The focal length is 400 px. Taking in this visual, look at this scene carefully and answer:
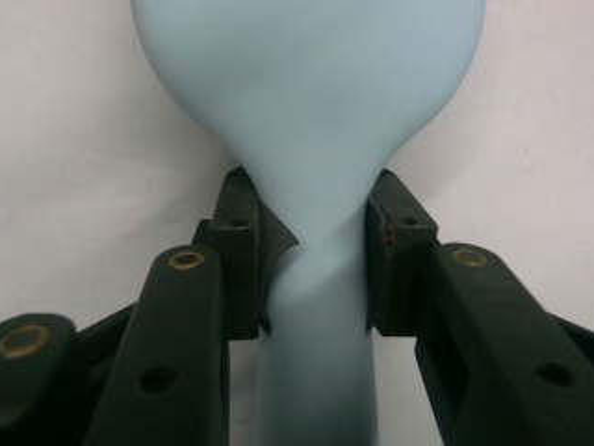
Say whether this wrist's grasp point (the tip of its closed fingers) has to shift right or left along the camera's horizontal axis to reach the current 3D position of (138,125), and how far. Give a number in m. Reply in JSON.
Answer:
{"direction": "left", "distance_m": 0.046}

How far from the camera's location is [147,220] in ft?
0.357

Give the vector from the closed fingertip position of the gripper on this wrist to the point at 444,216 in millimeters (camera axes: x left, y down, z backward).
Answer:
(-40, 3, -8)

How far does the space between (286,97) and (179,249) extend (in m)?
0.035

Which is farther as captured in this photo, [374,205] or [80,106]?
[80,106]

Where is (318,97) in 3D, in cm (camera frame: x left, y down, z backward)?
(-0.4, -2.4, -7.6)

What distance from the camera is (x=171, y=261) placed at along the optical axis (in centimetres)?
7.2

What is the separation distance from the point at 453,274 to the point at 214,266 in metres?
0.042

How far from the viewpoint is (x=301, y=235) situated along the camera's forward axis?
86mm

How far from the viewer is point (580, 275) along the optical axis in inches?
4.63

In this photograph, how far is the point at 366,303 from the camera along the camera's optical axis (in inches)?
3.48

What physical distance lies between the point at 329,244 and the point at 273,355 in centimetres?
2.7

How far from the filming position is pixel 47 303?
0.104 meters

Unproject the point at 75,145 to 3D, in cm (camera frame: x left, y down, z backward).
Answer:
(6.1, -2.1, -10.9)

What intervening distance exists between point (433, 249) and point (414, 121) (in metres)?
0.026

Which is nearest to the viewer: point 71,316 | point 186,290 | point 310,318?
point 186,290

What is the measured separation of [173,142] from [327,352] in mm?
70

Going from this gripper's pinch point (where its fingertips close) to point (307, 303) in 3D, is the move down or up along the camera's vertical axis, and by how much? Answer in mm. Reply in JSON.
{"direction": "down", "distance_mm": 22}

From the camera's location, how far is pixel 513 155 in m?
0.119

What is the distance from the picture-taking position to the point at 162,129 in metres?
0.112

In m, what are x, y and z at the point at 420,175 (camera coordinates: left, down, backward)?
(-0.035, -0.014, -0.116)

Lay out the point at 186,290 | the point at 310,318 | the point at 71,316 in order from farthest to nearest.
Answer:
1. the point at 71,316
2. the point at 310,318
3. the point at 186,290

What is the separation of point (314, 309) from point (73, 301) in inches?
2.62

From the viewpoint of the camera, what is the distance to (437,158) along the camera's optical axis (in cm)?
11.7

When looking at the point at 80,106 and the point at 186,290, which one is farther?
the point at 80,106

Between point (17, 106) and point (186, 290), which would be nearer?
point (186, 290)

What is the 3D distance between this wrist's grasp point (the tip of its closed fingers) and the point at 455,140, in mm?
50
